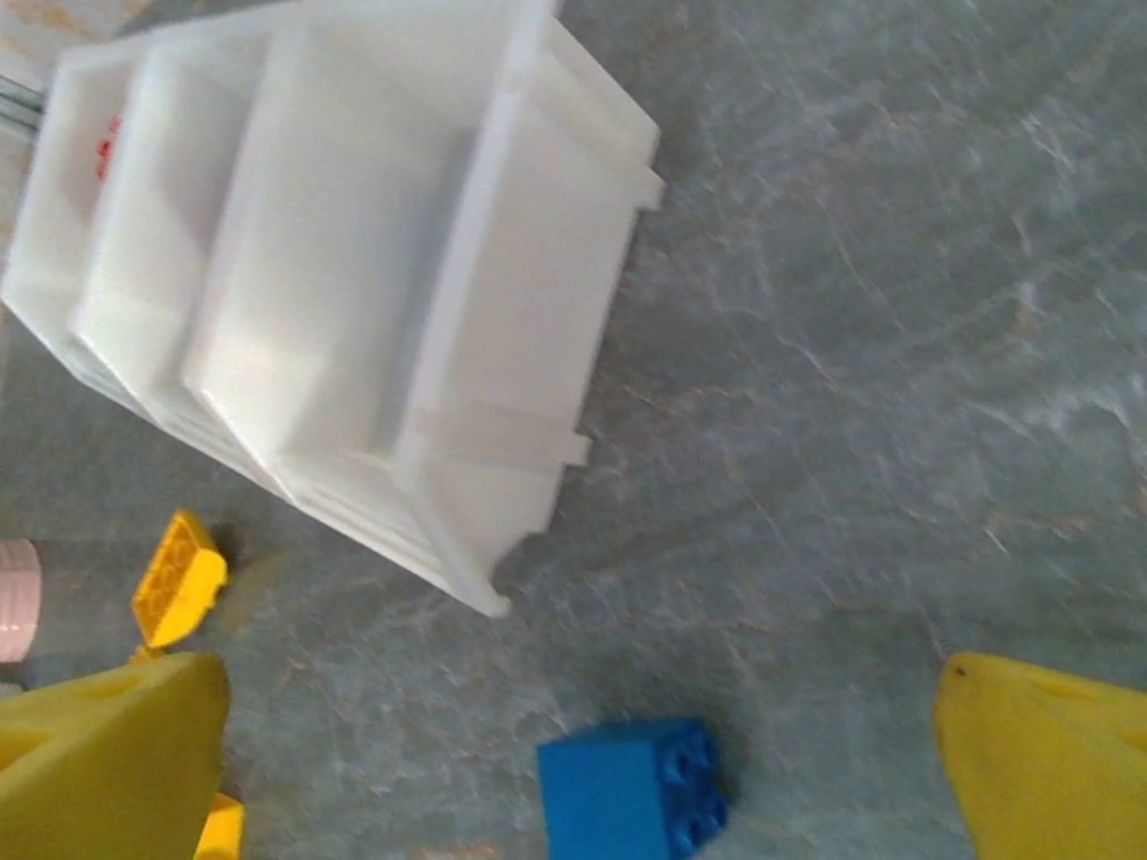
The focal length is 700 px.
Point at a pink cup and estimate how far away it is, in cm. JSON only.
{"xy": [18, 554], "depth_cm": 49.6}
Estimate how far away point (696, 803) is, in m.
0.19
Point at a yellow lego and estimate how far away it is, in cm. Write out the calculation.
Location: (172, 601)
Edge pixels: (151, 647), (208, 533)
Size in pixels = √((208 - 151)² + (647 - 533)²) = 127 px
Real size ≈ 6.6 cm
Depth = focal length · real size / size in pixels = 700 · 6.6 / 127 = 36.4 cm
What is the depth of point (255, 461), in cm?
26.0
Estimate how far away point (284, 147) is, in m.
0.24
